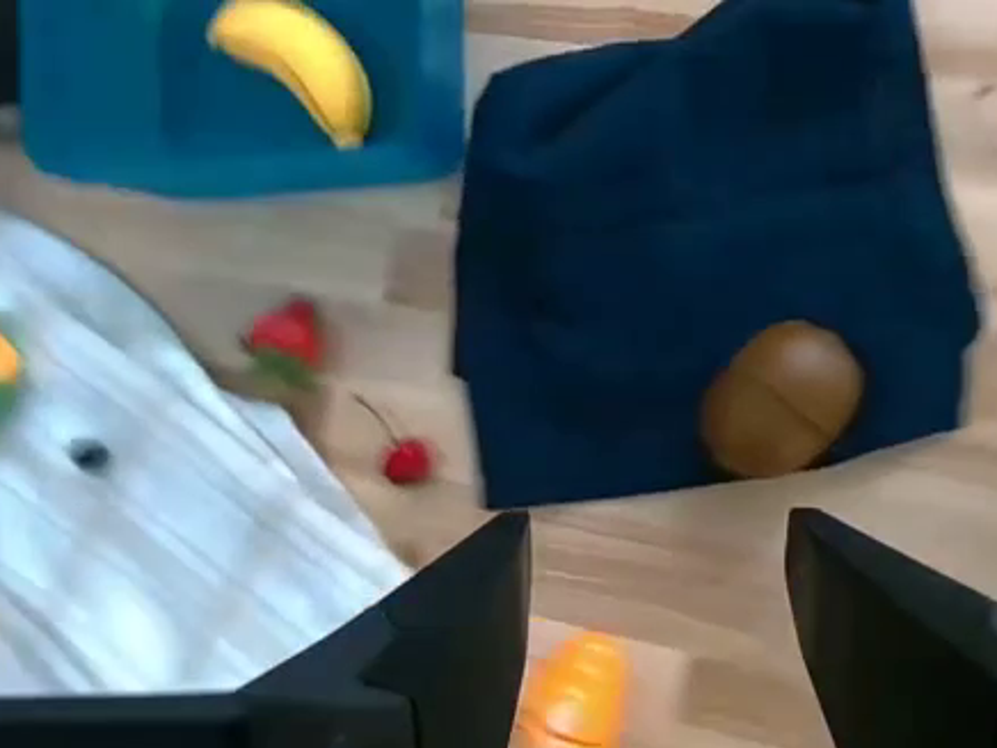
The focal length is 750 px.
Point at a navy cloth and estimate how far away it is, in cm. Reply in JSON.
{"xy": [703, 195], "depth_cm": 32.6}
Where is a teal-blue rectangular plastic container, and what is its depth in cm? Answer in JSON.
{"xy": [154, 117], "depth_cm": 37.9}
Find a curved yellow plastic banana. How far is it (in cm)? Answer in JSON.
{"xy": [275, 35], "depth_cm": 33.5}
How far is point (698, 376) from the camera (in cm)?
32.9
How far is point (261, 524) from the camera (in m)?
0.36
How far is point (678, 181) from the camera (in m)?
0.32
